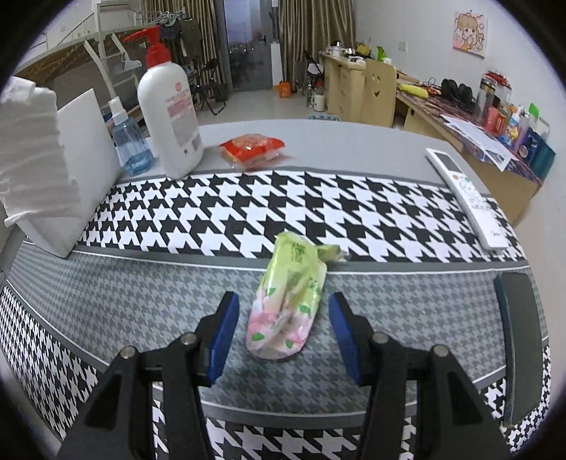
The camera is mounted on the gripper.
Check whether the distance from the camera to the spot at (169,316) is below 7 centimeters.
Answer:
no
Tell me if the spot at (422,348) is nearer to the camera than 7.6 centimeters.
Answer:
no
Distance of the spot at (169,316) relative to the spot at (422,348)? Use centimeters.
Answer:
19.2
please estimate depth for the spot at (281,339)
Use centimeters.
Answer:
11.5
the depth at the spot at (281,105)? Use centimeters.
Answer:
244.3
Estimate the distance between the camera and the spot at (170,236). Use centimeters.
Answer:
19.1
